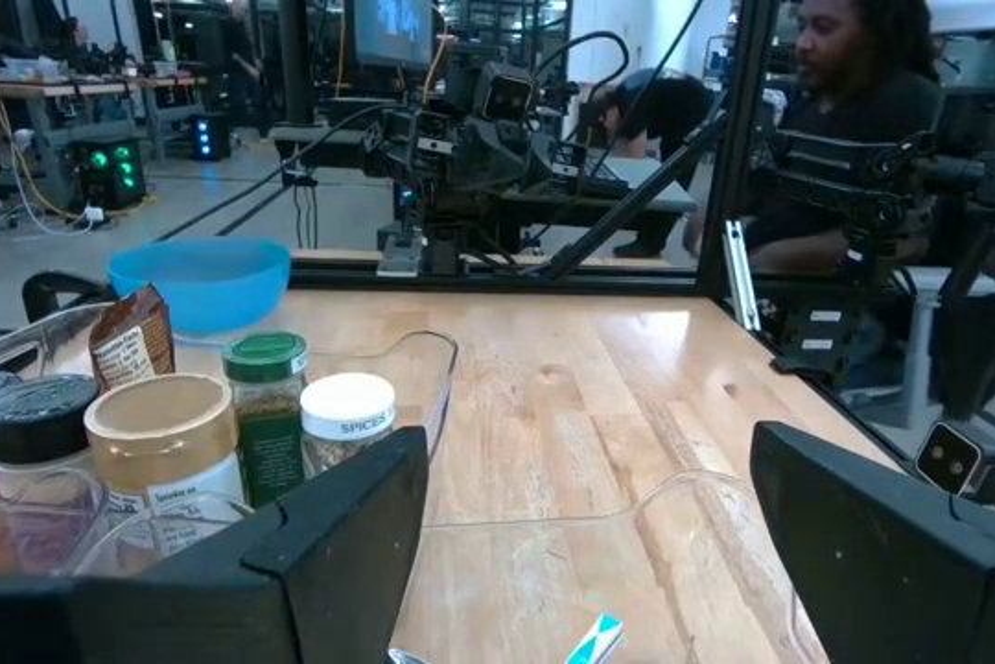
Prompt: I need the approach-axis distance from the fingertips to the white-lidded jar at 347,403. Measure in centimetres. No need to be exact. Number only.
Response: 16

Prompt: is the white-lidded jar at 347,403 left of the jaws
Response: Yes.

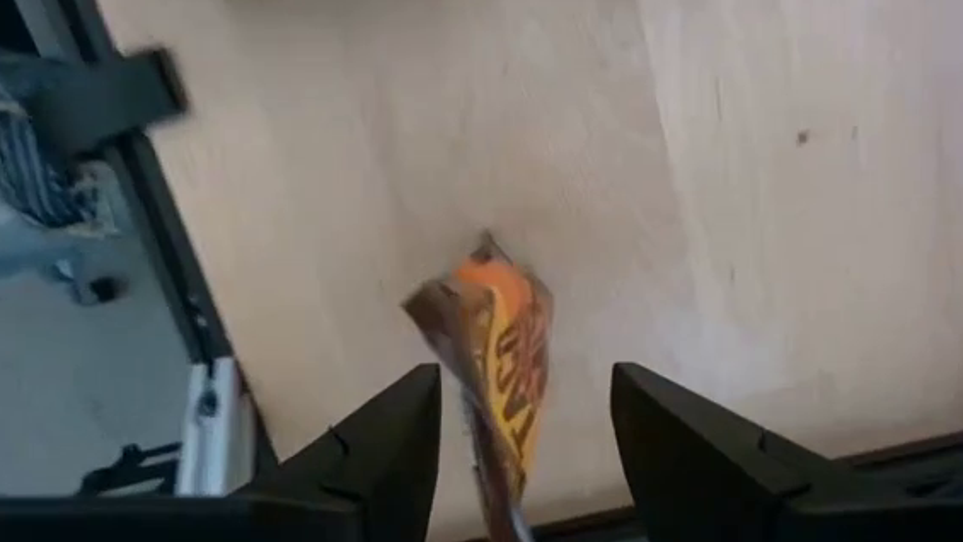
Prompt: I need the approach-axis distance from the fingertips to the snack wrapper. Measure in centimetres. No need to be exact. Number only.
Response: 3

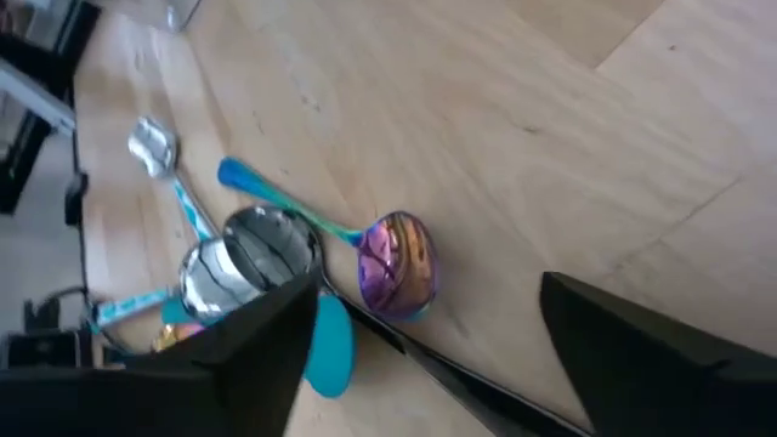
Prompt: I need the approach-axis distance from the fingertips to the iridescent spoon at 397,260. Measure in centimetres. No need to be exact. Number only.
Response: 1

